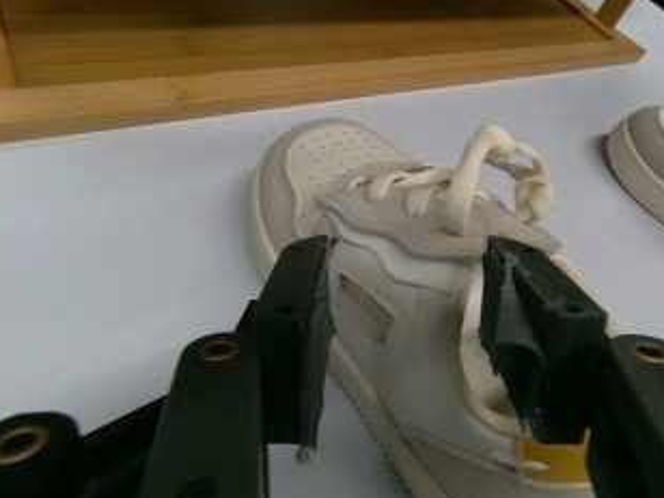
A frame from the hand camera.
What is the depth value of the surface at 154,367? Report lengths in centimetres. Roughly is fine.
around 15 centimetres
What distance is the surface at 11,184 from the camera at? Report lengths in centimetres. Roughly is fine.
around 18 centimetres
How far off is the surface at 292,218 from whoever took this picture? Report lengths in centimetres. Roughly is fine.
around 17 centimetres
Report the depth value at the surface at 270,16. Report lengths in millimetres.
around 287 millimetres
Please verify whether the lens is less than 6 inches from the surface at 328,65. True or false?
false
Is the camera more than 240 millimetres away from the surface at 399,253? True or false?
false
